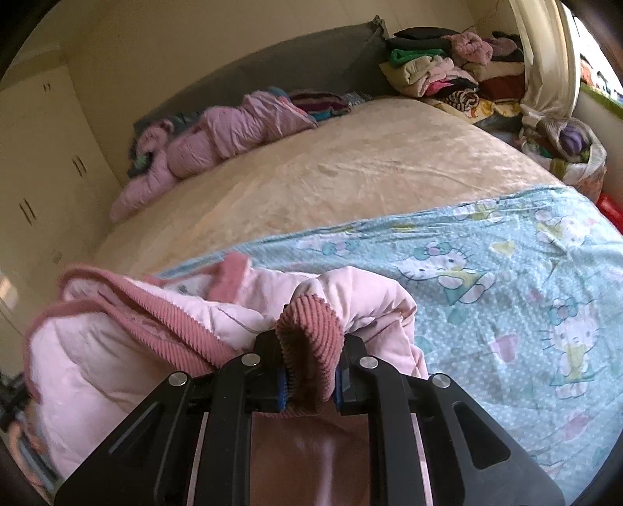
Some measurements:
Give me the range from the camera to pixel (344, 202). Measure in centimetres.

It's roughly 40.9 cm from the lens.

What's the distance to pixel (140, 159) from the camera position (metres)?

1.095 m or so.

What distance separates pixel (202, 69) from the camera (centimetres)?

The depth is 132.7 cm.

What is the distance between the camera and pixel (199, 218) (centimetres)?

Approximately 59.3 cm.

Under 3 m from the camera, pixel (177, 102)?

Yes.

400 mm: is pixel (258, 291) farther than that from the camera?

No.

